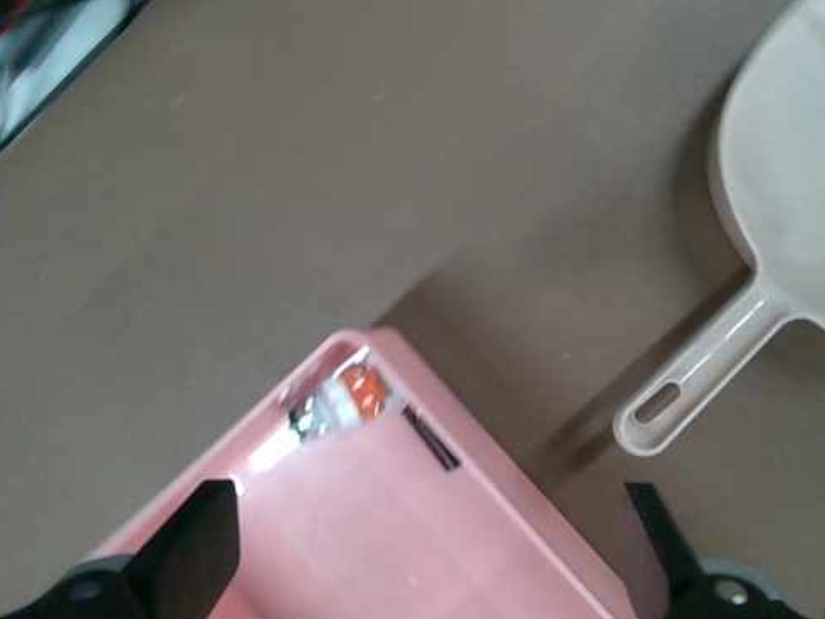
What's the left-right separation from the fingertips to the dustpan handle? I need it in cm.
right 15.6
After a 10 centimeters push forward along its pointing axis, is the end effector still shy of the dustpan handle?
Yes.
